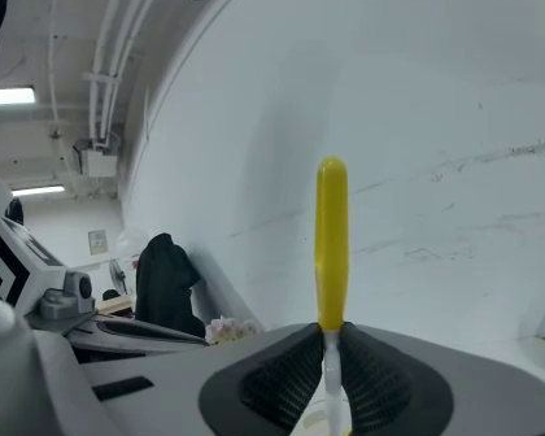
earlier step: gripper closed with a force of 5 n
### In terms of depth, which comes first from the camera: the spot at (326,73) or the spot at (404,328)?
The spot at (404,328) is the nearer one.

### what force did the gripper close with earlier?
it closed with a force of 5 n.

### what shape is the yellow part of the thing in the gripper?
it's long and slim with a rounded top end.

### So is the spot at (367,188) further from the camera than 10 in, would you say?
yes

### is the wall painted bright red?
no, the wall is a pale white or grey colour.

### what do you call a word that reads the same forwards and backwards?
a palindrome

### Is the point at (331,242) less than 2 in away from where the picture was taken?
no

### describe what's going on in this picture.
a dark gripper is holding an upright object with a yellow top and a whitish lower part, next to a pale, scuffed wall. in the background there's some dark fabric, pale equipment, and a ceiling with pipes and lights.

